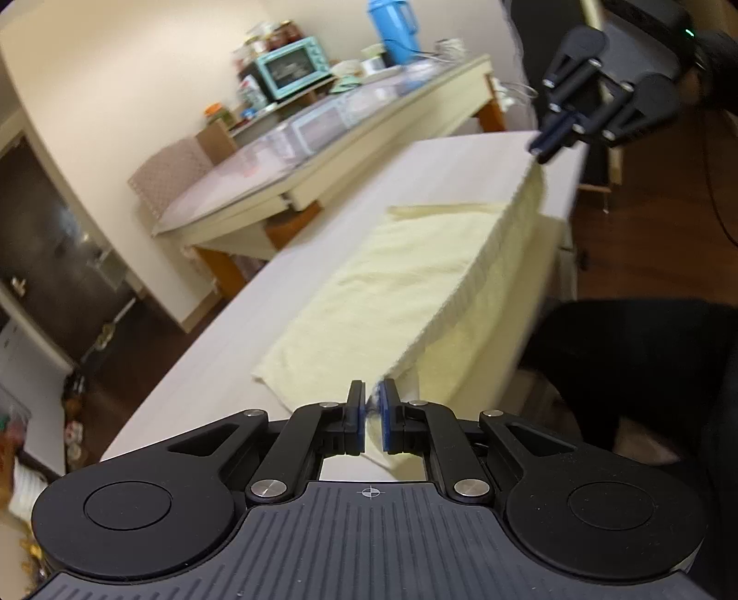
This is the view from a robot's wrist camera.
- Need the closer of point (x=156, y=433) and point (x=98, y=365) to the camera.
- Point (x=156, y=433)
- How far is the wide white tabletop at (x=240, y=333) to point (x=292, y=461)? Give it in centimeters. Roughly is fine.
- Roughly 36cm
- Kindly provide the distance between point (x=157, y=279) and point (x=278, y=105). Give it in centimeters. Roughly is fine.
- Roughly 115cm
